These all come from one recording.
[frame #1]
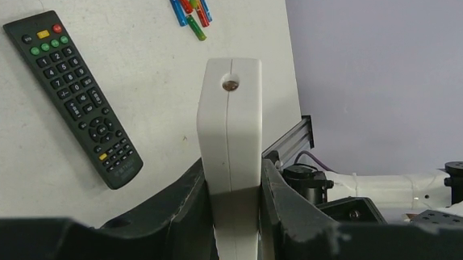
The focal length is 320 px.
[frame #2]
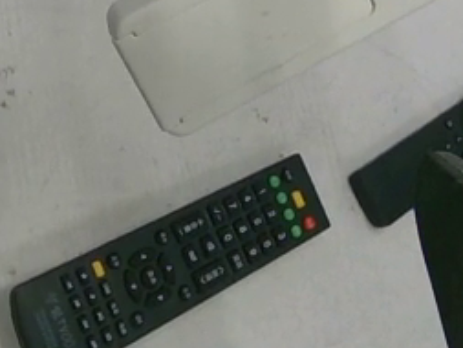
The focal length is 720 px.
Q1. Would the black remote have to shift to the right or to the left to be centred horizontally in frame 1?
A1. right

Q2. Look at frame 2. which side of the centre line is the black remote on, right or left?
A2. left

